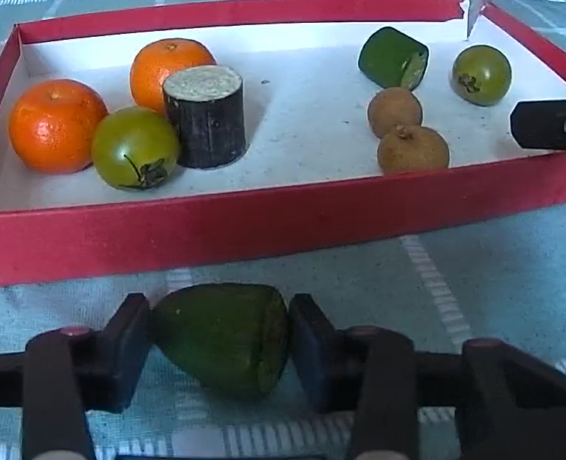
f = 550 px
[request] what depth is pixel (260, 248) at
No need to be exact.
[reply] Pixel (260, 248) appears at a camera distance of 8 inches.
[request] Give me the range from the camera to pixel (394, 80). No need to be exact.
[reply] The camera is separated from pixel (394, 80) by 11 inches.
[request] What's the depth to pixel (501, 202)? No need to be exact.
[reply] Pixel (501, 202) appears at a camera distance of 8 inches.
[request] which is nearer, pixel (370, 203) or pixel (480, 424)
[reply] Between pixel (480, 424) and pixel (370, 203), the nearer to the camera turns out to be pixel (480, 424).
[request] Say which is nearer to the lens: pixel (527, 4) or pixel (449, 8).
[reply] Checking pixel (527, 4) against pixel (449, 8), the one with less depth is pixel (449, 8).
